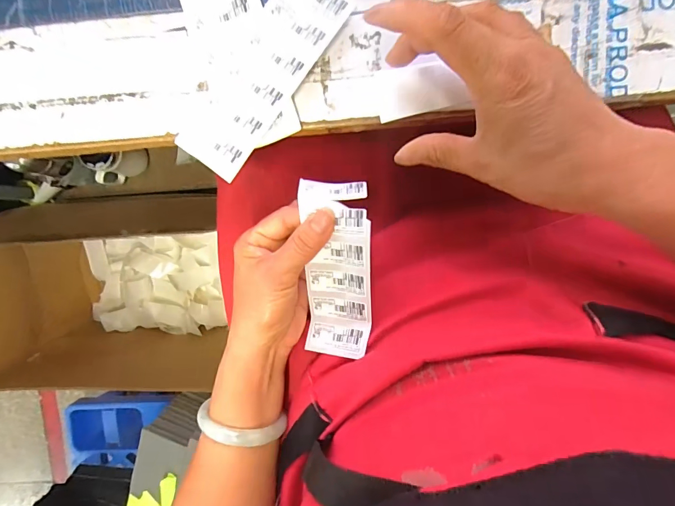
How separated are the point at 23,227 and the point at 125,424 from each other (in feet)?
1.805

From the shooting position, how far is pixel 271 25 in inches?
10.76

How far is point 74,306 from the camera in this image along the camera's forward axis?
0.978 m

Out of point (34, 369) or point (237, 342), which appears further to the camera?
point (34, 369)

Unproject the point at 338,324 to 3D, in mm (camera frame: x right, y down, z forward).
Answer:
(1, 59, 312)

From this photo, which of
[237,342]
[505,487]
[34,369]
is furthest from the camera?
[34,369]

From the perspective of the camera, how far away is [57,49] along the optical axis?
29.3 cm

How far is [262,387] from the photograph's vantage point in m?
0.291

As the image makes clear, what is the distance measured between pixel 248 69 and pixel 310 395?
0.247 metres

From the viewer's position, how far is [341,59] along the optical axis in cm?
28.5

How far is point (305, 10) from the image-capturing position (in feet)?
0.889

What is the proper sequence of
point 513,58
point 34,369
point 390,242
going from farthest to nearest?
1. point 34,369
2. point 390,242
3. point 513,58

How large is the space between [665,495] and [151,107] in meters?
0.363

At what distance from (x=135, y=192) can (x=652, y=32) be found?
0.966 m

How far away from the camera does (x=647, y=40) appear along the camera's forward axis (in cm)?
27.2

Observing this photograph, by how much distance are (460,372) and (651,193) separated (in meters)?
0.140

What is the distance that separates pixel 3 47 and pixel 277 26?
215mm

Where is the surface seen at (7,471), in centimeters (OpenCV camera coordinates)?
(-105.2, 69.7, 121.6)

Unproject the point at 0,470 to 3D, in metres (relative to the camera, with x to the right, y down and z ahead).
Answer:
(-1.077, 0.696, 1.218)

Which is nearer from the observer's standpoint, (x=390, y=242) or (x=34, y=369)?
(x=390, y=242)

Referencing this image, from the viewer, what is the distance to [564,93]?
0.190 meters

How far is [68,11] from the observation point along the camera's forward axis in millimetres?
288

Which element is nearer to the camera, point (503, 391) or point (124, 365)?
point (503, 391)
